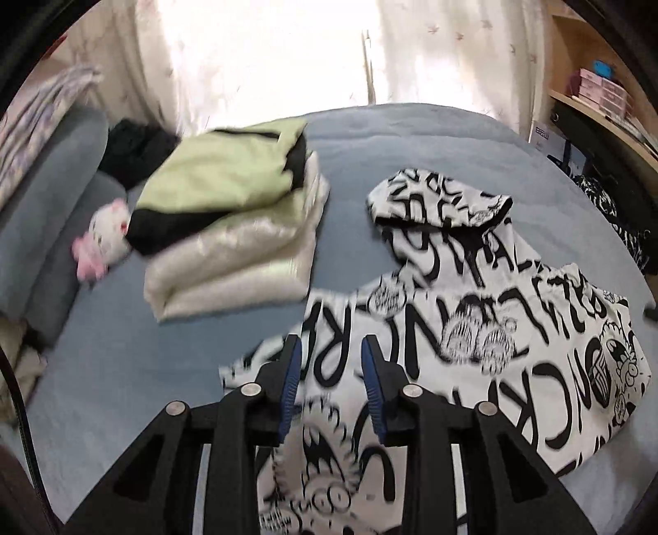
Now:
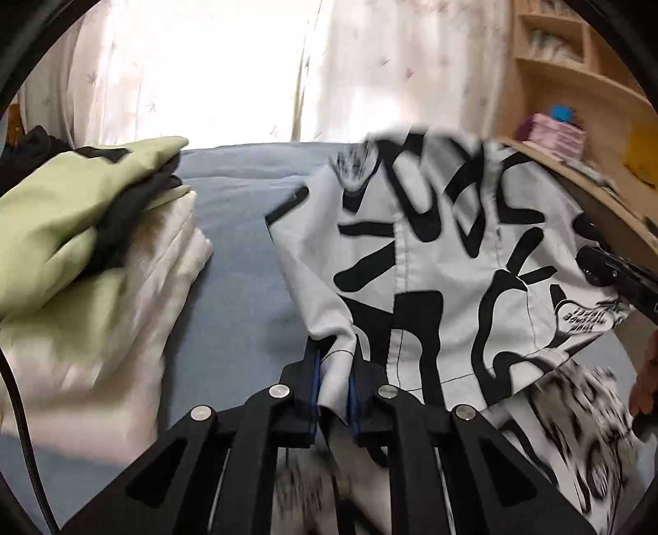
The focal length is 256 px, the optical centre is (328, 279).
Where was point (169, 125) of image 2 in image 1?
[257, 98]
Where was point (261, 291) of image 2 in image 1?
[363, 209]
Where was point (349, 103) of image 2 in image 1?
[412, 66]
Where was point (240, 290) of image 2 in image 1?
[351, 209]
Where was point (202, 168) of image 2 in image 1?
hidden
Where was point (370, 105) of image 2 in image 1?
[430, 67]
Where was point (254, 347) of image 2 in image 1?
[362, 235]
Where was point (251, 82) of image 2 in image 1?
[323, 57]
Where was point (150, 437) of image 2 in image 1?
[308, 275]
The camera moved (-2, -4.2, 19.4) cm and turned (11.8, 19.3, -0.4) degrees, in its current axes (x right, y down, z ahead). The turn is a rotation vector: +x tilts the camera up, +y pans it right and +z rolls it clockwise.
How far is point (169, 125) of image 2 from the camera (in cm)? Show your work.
In image 1: (257, 98)
Lens distortion: too large to triangulate
Depth by eye ~ 66.1 cm
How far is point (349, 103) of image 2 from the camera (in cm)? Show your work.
In image 1: (412, 66)
Lens distortion: too large to triangulate
Depth by eye ~ 82.0 cm
